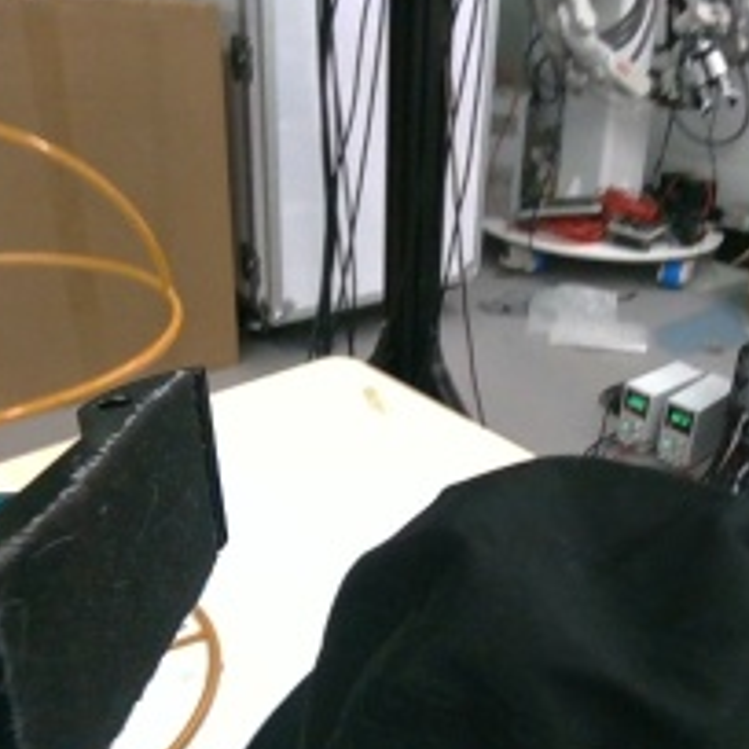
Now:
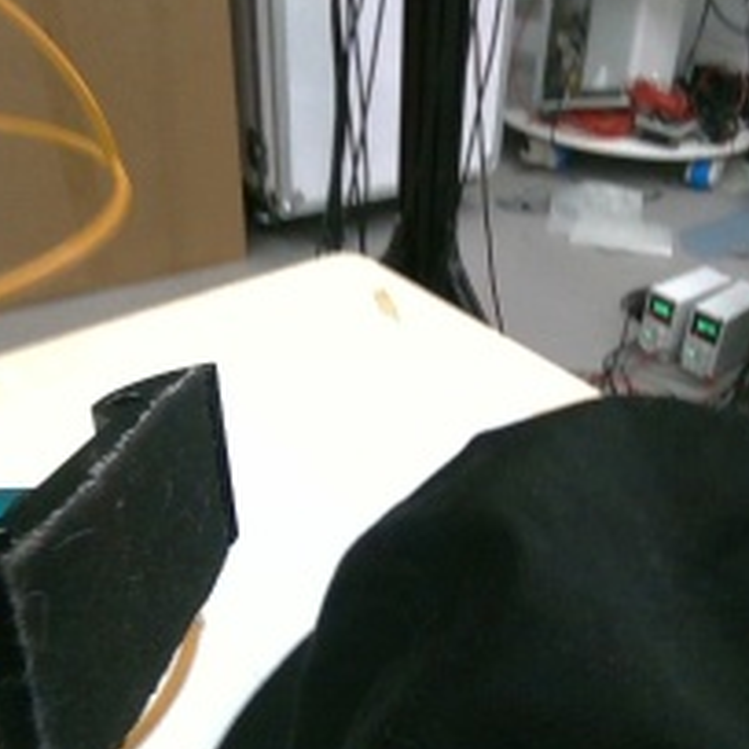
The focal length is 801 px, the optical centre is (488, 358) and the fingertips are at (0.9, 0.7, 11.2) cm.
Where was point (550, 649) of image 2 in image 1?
[488, 609]
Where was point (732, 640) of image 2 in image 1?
[622, 614]
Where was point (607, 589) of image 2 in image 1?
[532, 579]
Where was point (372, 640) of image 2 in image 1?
[365, 632]
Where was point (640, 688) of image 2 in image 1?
[549, 633]
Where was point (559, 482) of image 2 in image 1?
[504, 514]
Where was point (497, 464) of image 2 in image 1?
[459, 502]
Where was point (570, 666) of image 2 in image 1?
[502, 619]
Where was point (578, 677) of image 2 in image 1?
[506, 626]
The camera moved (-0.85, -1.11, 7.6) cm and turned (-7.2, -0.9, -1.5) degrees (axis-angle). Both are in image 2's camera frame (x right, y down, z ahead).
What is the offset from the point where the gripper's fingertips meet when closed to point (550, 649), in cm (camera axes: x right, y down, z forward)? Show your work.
Same point in image 1: (488, 609)
Lens distortion: small
With the camera's turn undone = (488, 609) rotated by (7.2, 0.9, 1.5) degrees = (495, 502)
Parallax in y = 502 - 649 = -147 px
Pixels from centre = 502 - 358 = 144 px
Depth = (focal length * move down - pixels from centre * move ahead) / parallax = (801 * (-1.11) - 144 * 7.6) / (-147) = (-889.11 - 1094.4) / (-147) = -1983.51 / (-147) = 13.5 cm
Right of the camera = (x - centre x) * depth / focal length = (550 - 488) * 13.5 / 801 = 1.0 cm
Down from the camera = (y - centre y) * depth / focal length = (649 - 358) * 13.5 / 801 = 4.9 cm
Offset = (right, down, depth) - fingertips = (1.0, 4.9, 13.5) - (0.9, 0.7, 11.2) = (0.1, 4.2, 2.3) cm
If I closed now, would that point be between the fingertips? no
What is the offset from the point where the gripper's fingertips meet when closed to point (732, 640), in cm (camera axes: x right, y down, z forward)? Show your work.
Same point in image 1: (622, 614)
Lens distortion: small
With the camera's turn undone = (622, 614) rotated by (7.2, 0.9, 1.5) degrees = (625, 511)
Parallax in y = 511 - 640 = -129 px
Pixels from centre = 511 - 358 = 153 px
Depth = (focal length * move down - pixels from centre * move ahead) / parallax = (801 * (-1.11) - 153 * 7.6) / (-129) = (-889.11 - 1162.8) / (-129) = -2051.91 / (-129) = 15.9 cm
Right of the camera = (x - centre x) * depth / focal length = (732 - 488) * 15.9 / 801 = 4.8 cm
Down from the camera = (y - centre y) * depth / focal length = (640 - 358) * 15.9 / 801 = 5.6 cm
Offset = (right, down, depth) - fingertips = (4.8, 5.6, 15.9) - (0.9, 0.7, 11.2) = (3.9, 4.9, 4.7) cm
If I closed now, would that point be between the fingertips? no
